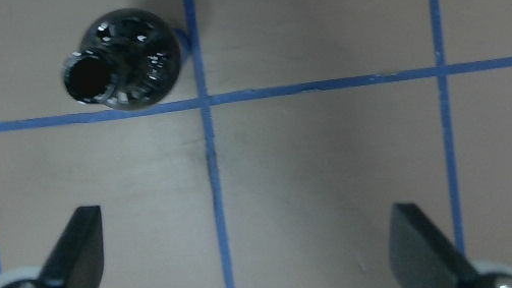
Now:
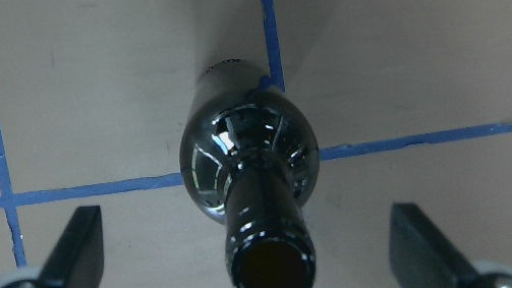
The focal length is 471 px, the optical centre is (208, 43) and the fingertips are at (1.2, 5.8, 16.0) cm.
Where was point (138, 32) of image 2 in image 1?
out of view
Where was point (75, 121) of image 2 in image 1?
[28, 64]
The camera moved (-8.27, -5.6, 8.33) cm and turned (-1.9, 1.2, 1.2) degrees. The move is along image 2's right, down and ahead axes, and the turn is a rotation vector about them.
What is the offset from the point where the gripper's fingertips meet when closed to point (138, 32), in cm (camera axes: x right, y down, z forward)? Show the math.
In image 1: out of view, so can't triangulate
Depth by eye ≈ 38.6 cm
Right of the camera = (x - centre x) * depth / focal length = (138 - 208) * 38.6 / 471 = -5.7 cm
Down from the camera = (y - centre y) * depth / focal length = (32 - 43) * 38.6 / 471 = -0.9 cm
Offset = (right, down, depth) - fingertips = (-5.7, -0.9, 38.6) - (1.2, 5.8, 16.0) = (-6.9, -6.7, 22.6) cm
Between the fingers? no
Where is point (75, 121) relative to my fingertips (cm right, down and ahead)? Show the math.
In image 1: (28, 64)
Lens distortion: small
With the camera's turn undone = (28, 64) rotated by (1.9, -1.2, -1.2) degrees = (17, 52)
Parallax in y = 52 - 121 = -69 px
Pixels from centre = 52 - 43 = 9 px
Depth = (focal length * move down - pixels from centre * move ahead) / parallax = (471 * (-5.6) - 9 * 8.33) / (-69) = (-2637.6 - 74.97) / (-69) = -2712.57 / (-69) = 39.3 cm
Right of the camera = (x - centre x) * depth / focal length = (75 - 208) * 39.3 / 471 = -11.1 cm
Down from the camera = (y - centre y) * depth / focal length = (121 - 43) * 39.3 / 471 = 6.5 cm
Offset = (right, down, depth) - fingertips = (-11.1, 6.5, 39.3) - (1.2, 5.8, 16.0) = (-12.3, 0.7, 23.3) cm
Between the fingers? no
